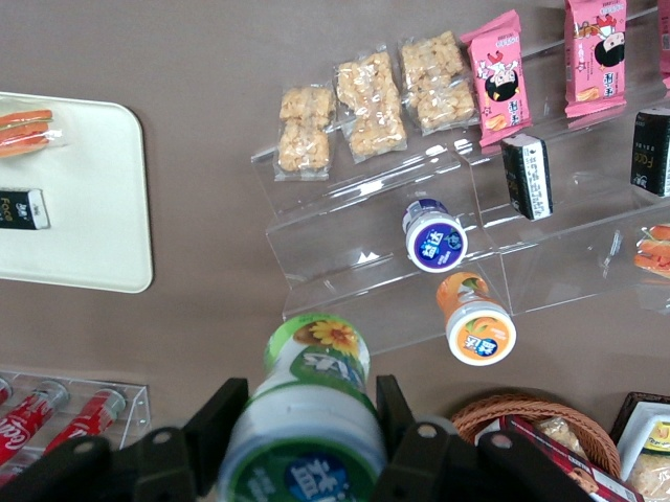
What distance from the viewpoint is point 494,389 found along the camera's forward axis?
0.624 metres

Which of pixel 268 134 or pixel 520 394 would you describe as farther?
pixel 520 394

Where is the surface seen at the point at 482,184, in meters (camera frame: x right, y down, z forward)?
(0.181, -0.085, 0.512)

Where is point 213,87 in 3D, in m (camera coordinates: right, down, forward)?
(-0.157, -0.205, 0.498)

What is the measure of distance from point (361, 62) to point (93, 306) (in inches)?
20.82

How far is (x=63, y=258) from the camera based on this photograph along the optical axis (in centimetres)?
58.9

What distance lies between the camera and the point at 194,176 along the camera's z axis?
538 mm

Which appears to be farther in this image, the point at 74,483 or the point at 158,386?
the point at 158,386

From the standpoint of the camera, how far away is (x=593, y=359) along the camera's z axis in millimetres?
595

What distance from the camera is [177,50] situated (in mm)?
487

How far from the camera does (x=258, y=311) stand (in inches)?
23.65

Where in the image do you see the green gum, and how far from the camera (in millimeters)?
[312,403], 123 millimeters

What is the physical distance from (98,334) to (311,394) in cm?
63.5

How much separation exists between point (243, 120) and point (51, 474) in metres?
0.476

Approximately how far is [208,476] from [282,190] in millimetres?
447

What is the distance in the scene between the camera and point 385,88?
445 millimetres

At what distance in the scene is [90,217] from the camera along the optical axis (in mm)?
565

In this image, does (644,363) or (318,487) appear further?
(644,363)
